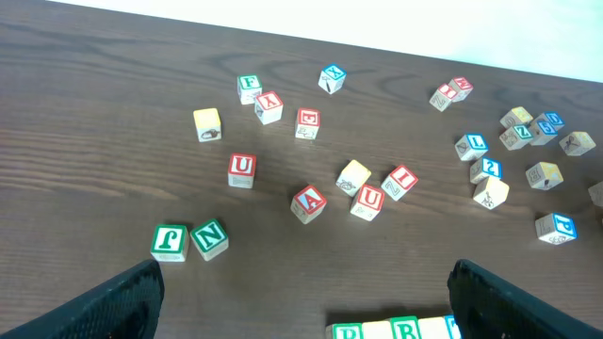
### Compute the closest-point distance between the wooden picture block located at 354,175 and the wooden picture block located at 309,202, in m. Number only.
0.04

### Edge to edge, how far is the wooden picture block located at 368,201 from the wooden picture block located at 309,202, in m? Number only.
0.04

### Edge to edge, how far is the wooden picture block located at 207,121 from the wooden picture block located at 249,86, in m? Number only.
0.05

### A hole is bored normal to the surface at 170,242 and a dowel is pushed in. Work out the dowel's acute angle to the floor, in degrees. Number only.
89

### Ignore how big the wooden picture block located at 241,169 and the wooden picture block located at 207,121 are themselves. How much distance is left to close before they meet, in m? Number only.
0.05

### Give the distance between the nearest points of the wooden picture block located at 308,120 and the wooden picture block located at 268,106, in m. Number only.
0.02

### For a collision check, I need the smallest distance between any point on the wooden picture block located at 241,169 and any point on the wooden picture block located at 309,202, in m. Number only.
0.05

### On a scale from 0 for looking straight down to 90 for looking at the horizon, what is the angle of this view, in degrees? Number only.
33

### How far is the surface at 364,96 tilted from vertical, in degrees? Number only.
90

